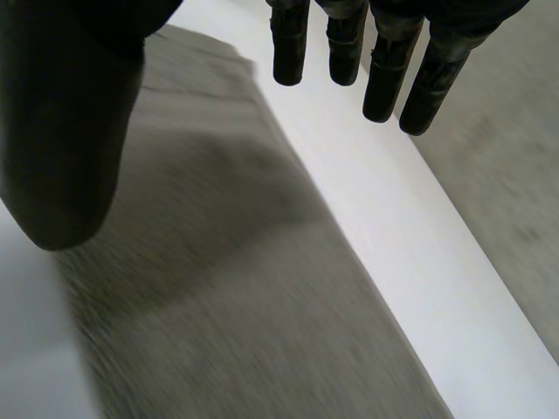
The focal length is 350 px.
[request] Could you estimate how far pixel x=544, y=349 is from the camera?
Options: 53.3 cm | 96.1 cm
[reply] 53.3 cm
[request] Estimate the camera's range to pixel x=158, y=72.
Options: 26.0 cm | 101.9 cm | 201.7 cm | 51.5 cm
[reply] 26.0 cm
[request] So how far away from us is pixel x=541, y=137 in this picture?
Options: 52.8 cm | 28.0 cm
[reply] 52.8 cm
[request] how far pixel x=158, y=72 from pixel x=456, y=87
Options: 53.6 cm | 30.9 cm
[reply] 53.6 cm
